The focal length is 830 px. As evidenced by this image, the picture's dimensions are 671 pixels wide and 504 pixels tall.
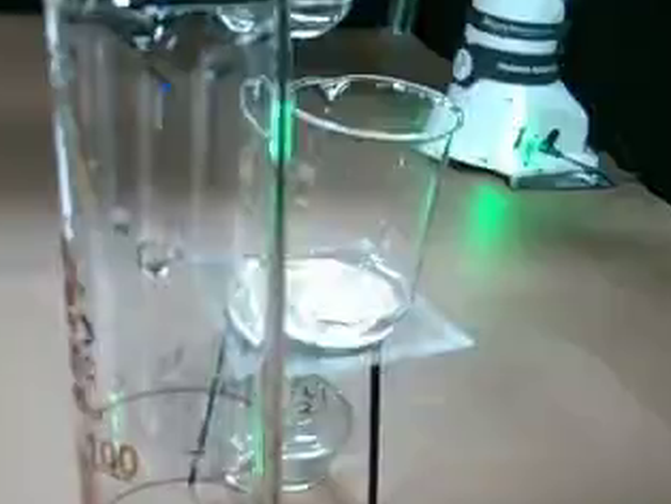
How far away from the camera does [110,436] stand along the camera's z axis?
108 mm

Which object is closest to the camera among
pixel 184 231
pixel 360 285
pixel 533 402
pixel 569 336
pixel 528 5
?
pixel 184 231

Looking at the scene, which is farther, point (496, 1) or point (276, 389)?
point (496, 1)

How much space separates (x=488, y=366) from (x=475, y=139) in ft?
1.46

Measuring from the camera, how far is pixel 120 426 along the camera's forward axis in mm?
107

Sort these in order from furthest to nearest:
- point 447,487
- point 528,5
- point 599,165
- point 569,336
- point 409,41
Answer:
point 409,41
point 599,165
point 528,5
point 569,336
point 447,487

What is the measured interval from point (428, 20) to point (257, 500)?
1618mm

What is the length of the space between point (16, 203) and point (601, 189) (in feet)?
2.32

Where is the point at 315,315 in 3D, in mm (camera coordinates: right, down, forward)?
(-12, 35, 450)

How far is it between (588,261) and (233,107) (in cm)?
83.7

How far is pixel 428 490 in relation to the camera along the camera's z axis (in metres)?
0.54

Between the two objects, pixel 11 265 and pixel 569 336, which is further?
pixel 569 336

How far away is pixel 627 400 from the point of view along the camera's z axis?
2.220ft

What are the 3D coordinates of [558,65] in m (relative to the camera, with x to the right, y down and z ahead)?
(0.266, -0.223, 1.063)

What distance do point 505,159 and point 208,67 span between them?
0.99m

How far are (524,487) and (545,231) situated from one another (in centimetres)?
43.4

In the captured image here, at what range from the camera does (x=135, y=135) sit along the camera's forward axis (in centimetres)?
10.0

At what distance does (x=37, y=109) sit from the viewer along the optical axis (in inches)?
41.15

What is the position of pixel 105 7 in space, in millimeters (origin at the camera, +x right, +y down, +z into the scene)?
(-27, -28, 97)

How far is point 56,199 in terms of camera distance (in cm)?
83.1

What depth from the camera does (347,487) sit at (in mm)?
531

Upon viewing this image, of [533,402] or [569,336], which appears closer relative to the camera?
[533,402]

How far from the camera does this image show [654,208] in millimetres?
1057
